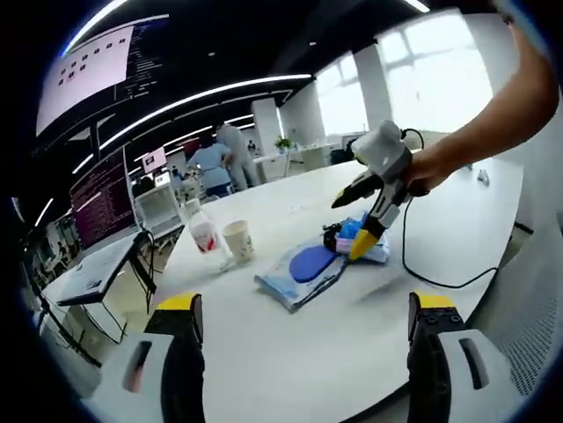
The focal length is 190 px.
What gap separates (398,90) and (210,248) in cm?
313.7

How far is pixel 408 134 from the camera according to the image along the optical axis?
224.6 cm

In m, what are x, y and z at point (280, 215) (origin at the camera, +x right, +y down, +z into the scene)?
(-0.068, -0.008, 0.643)

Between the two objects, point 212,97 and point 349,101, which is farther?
point 212,97

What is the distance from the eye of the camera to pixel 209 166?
240.0 centimetres

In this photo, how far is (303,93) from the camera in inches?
180.75

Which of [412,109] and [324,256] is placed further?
[412,109]

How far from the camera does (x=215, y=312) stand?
28.8 centimetres

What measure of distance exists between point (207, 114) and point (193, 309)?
6405 mm

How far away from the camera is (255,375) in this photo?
0.567 feet

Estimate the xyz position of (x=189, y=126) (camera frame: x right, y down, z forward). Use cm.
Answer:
(-370.6, -305.6, 491.7)

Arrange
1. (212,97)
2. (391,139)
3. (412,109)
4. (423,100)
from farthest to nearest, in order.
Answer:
(212,97), (412,109), (423,100), (391,139)

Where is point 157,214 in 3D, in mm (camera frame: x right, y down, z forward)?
(-1521, -34, 1560)

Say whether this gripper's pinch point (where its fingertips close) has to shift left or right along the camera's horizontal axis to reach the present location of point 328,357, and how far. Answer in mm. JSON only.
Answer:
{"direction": "right", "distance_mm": 39}

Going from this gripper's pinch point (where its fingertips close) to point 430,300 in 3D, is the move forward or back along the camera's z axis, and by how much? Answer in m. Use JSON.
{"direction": "back", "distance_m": 0.042}

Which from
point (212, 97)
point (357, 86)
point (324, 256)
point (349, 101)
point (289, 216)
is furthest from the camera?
point (212, 97)

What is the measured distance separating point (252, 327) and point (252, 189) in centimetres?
97.6

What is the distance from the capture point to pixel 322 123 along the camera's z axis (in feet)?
14.386

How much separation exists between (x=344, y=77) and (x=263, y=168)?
255.0 centimetres

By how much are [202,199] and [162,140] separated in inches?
174.93

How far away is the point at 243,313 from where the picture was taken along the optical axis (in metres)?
0.282

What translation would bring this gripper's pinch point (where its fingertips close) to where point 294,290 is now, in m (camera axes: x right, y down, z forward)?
(-0.007, 0.075, 0.183)

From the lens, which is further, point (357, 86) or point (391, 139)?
point (357, 86)

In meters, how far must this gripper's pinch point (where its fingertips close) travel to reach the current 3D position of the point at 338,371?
0.148

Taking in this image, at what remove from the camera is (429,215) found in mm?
429

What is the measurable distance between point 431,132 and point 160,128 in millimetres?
6580

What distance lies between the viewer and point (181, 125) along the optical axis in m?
4.702
